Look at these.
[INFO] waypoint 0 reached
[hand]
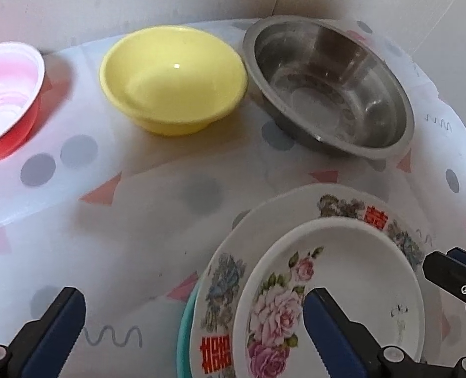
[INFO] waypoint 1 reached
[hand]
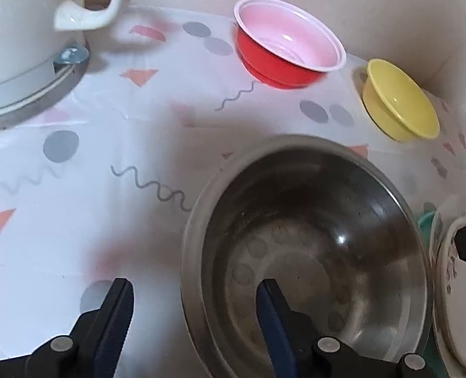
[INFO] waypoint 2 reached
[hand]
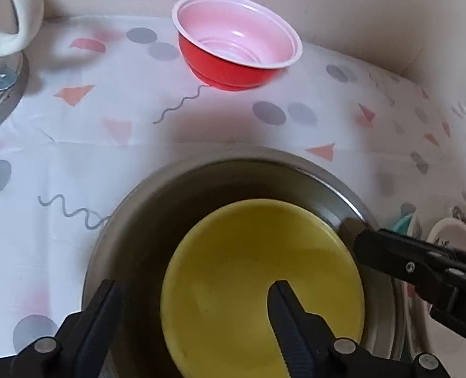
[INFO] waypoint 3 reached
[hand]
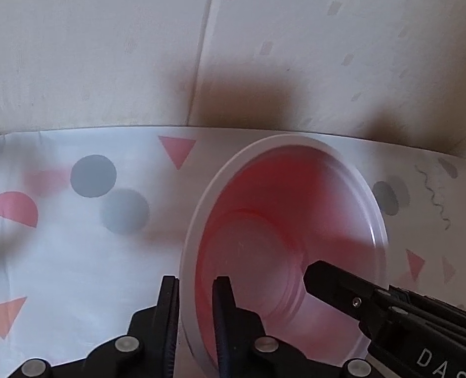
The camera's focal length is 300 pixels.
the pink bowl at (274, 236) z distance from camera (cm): 16.3
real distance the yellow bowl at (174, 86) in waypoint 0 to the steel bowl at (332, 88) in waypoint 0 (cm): 17.2
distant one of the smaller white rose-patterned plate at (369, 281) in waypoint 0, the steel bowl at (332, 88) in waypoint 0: steel bowl
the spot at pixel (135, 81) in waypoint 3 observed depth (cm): 17.1
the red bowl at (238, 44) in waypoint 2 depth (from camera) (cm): 29.0
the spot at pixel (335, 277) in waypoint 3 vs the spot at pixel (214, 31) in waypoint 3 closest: spot at pixel (335, 277) in waypoint 3
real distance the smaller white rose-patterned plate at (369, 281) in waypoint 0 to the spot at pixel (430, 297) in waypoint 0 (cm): 5.7
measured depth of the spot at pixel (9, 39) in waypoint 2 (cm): 13.1
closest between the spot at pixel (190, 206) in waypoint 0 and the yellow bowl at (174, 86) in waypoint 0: spot at pixel (190, 206) in waypoint 0
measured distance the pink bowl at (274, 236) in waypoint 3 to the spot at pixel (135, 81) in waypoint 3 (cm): 12.3
